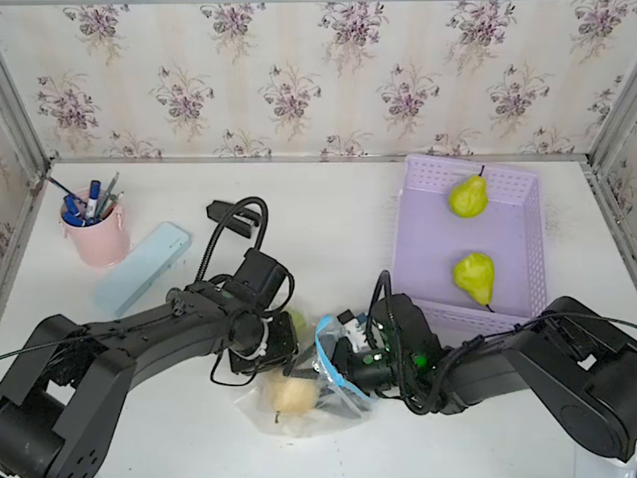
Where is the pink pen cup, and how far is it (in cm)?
(103, 242), 105.7 cm
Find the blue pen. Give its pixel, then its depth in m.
(95, 186), 1.016 m
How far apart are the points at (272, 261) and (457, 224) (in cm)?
49.1
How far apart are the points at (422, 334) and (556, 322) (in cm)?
21.4
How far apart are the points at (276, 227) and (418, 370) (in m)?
0.436
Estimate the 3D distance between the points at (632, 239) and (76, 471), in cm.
110.1
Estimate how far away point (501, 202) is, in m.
1.139
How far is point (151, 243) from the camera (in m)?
1.075
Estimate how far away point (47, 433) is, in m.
0.468
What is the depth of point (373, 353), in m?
0.830
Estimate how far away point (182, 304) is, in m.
0.633
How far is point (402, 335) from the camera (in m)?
0.754
